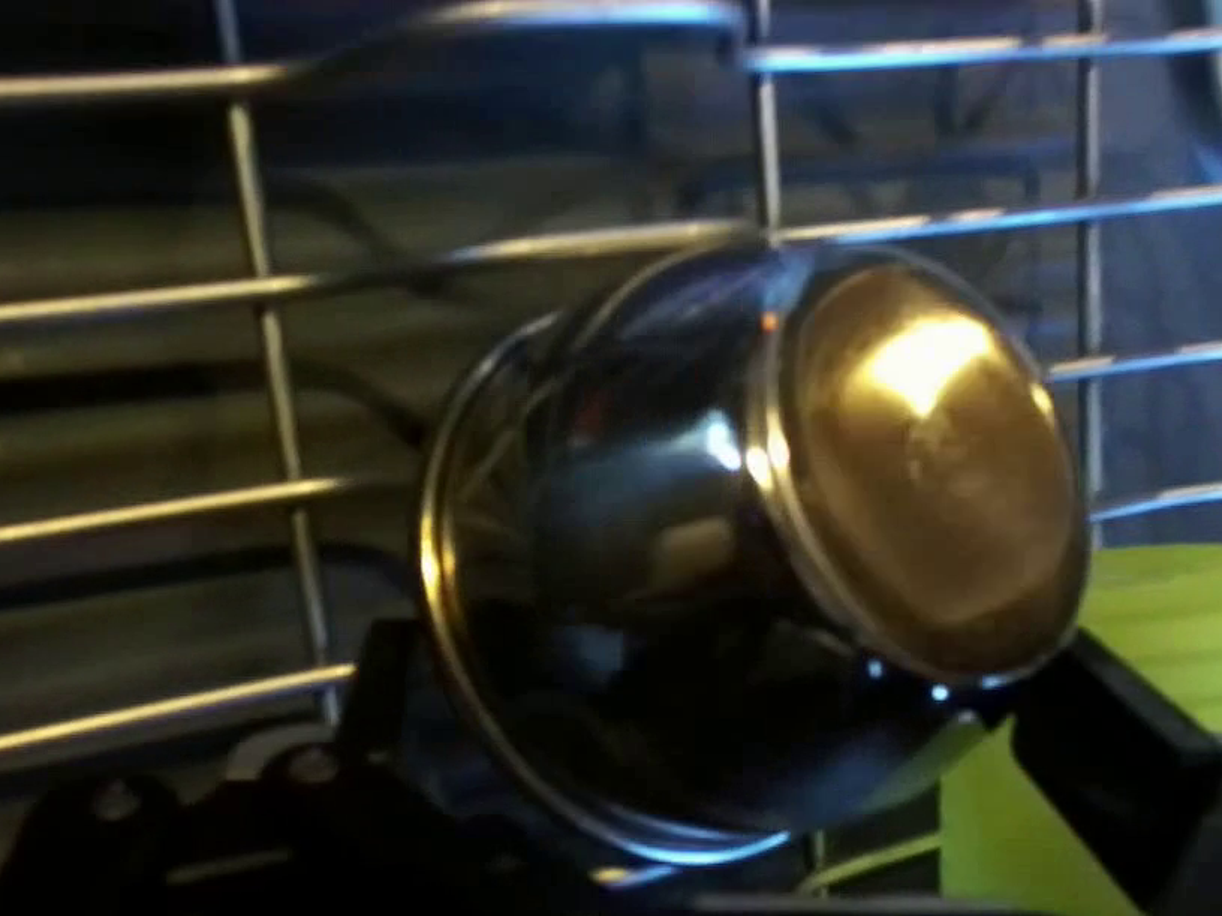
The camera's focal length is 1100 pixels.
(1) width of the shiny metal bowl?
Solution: 8.1 cm
